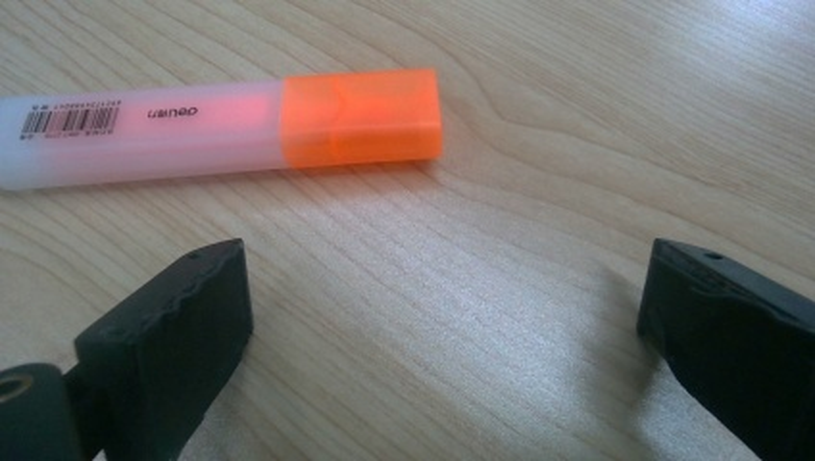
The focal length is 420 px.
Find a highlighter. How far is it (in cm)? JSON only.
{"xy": [222, 131], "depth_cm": 10.2}
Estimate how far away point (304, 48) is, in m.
0.133
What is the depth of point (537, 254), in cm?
10.5
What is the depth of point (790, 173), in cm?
11.3
